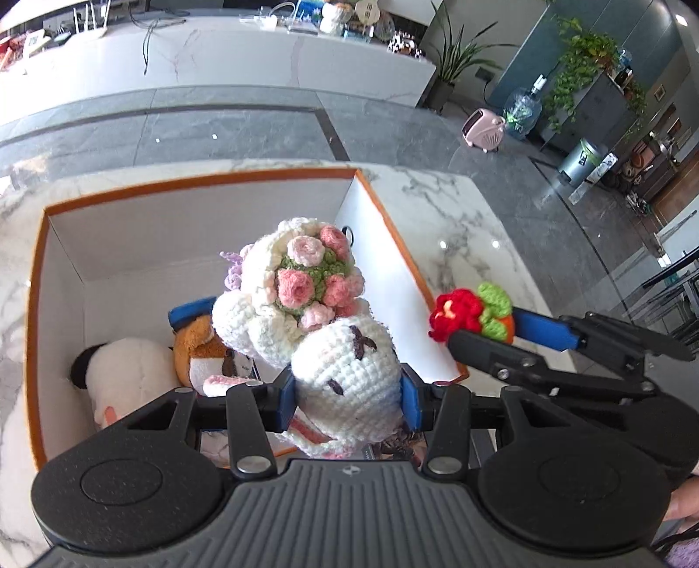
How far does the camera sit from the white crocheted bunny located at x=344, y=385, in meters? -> About 0.117 m
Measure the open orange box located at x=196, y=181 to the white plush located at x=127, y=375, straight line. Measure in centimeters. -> About 16.1 cm
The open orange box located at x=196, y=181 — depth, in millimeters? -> About 235 mm
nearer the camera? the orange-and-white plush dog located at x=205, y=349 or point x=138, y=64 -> The orange-and-white plush dog located at x=205, y=349
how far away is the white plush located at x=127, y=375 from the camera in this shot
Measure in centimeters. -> About 18.5 cm
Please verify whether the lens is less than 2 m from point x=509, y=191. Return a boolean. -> True
